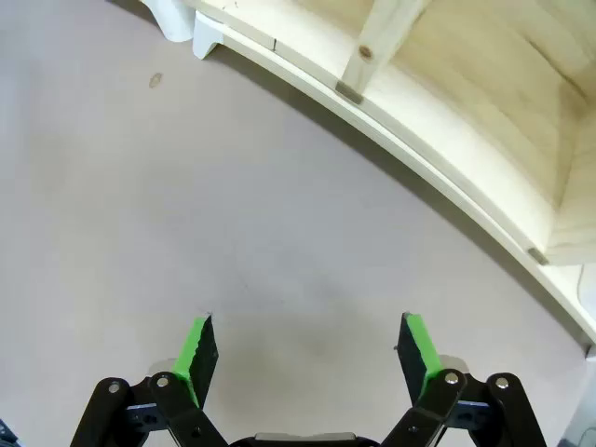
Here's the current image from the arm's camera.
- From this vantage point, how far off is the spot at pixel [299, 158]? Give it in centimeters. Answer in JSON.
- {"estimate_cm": 26.7}
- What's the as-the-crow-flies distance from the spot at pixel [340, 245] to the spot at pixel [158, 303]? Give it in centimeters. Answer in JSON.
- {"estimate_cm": 14.7}
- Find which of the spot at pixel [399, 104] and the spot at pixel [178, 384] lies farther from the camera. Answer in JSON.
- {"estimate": "spot at pixel [399, 104]"}
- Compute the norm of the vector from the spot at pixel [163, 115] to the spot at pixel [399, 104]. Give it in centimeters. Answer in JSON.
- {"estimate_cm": 18.9}
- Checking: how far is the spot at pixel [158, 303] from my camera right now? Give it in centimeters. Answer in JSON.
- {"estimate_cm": 23.7}
